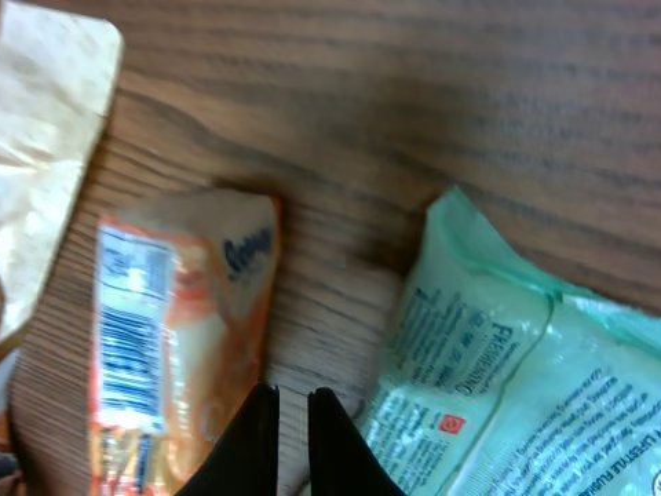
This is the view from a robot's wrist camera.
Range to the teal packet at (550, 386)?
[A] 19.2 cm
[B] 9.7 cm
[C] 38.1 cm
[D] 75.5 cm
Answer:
B
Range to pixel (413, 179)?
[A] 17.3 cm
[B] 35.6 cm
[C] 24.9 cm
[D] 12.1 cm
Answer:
D
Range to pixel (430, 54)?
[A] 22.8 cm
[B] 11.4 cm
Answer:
B
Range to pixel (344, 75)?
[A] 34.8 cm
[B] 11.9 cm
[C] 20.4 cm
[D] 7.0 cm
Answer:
B
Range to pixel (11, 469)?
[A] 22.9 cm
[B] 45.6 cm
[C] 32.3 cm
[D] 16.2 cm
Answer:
D
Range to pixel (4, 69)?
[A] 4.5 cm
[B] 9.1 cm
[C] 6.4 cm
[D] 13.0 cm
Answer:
D
